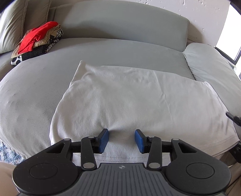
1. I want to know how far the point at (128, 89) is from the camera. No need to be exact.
0.23 m.
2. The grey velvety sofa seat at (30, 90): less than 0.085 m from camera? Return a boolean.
False
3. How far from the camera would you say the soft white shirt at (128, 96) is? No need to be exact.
0.21 m.
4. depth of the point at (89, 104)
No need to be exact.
0.18 m.
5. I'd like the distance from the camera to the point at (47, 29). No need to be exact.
0.33 m.
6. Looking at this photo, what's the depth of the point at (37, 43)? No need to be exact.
0.31 m.
